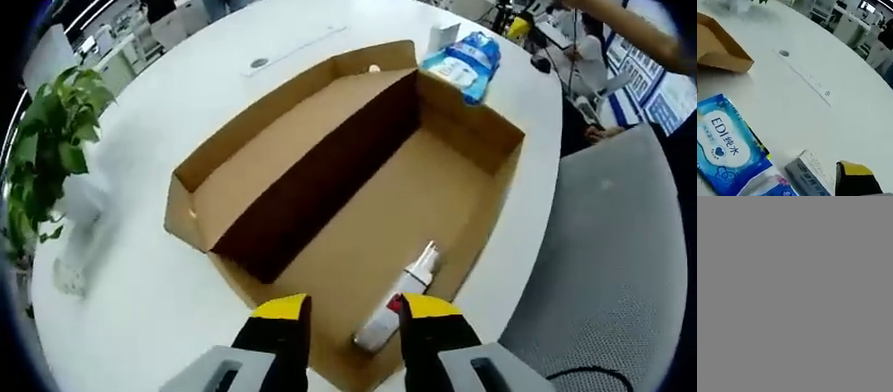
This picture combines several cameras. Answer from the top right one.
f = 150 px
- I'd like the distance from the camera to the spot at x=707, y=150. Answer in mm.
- Depth: 191 millimeters.
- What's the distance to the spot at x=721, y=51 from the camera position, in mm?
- 373 millimeters or so.
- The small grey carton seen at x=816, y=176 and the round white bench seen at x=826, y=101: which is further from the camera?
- The more distant is the round white bench.
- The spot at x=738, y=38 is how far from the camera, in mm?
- Its depth is about 481 millimeters.
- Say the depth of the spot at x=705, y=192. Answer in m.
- About 0.172 meters from the camera.
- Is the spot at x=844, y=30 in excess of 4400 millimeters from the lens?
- no
